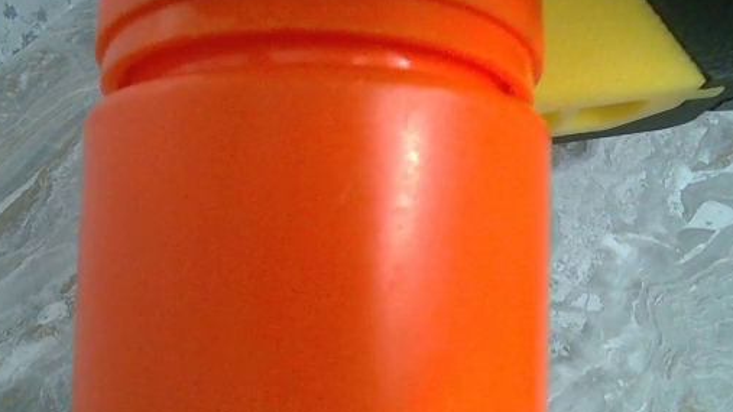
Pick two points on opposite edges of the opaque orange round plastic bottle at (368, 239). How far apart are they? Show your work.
True size ~ 4.9 cm
Endpoints: (81, 239), (548, 239)
Apparent size = 548 - 81 = 467 px
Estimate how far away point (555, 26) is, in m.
0.09
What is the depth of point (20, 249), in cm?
35.0
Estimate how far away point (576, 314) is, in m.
0.32
